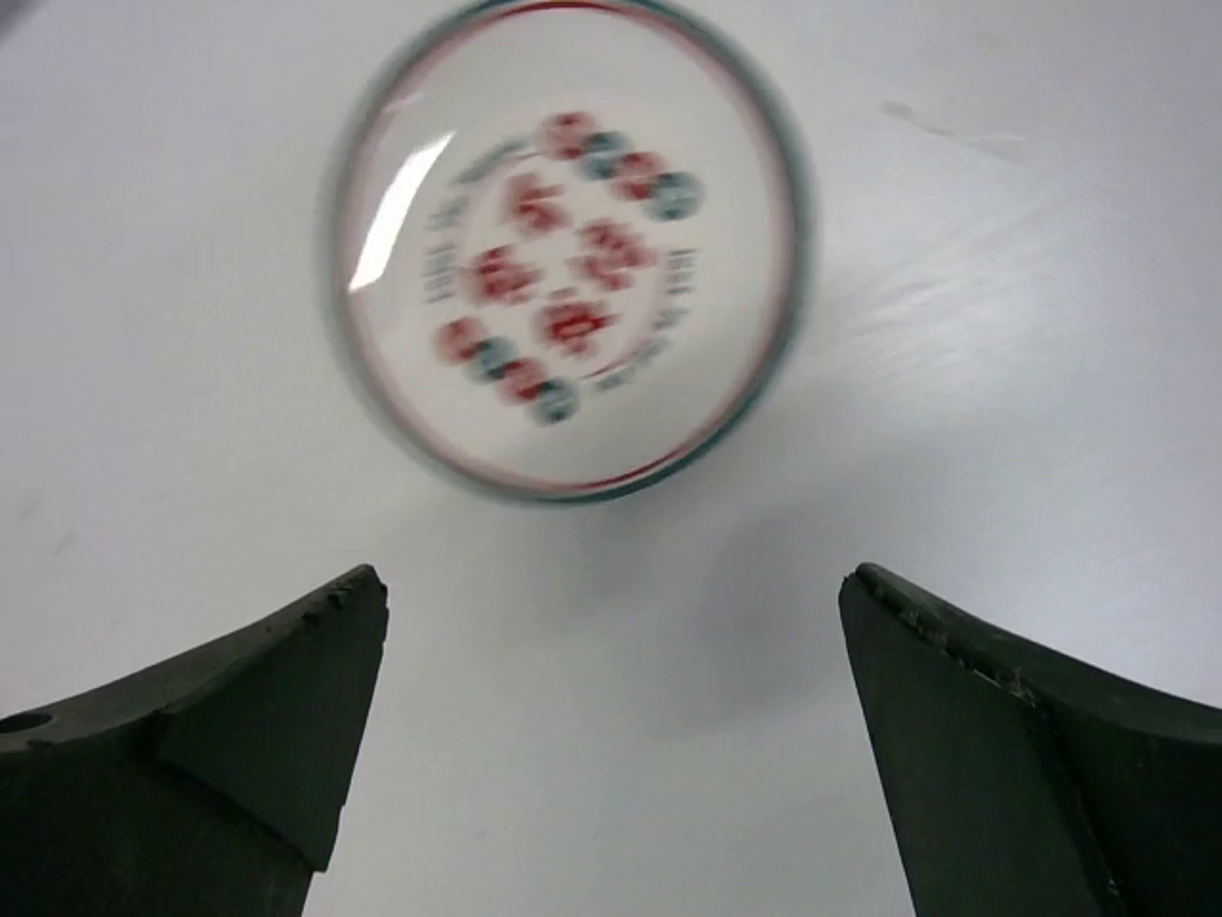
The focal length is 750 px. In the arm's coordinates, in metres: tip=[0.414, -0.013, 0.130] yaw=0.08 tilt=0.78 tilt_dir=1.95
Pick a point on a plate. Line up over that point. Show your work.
Plate: at (575, 234)
Spot straight below the gripper: (718, 488)
Error right in the picture ≈ -0.048 m
Error up in the picture ≈ 0.093 m
Picture right, in the arm's axes = (cos(yaw), sin(yaw)) = (cos(0.08), sin(0.08)) = (0.997, 0.080)
Picture up, in the arm's axes = (-sin(yaw), cos(yaw)) = (-0.080, 0.997)
Move = error right * picture right + error up * picture up = -0.048 * (0.997, 0.080) + 0.093 * (-0.080, 0.997) = (-0.055, 0.089) m
New position = tip + move = (0.414, -0.013) + (-0.055, 0.089) = (0.359, 0.076) m
Distance to move = sqrt((-0.055)^2 + 0.089^2) = 0.105 m
Lined up already (within 0.02 m)? 0.105 >= 0.02, so no
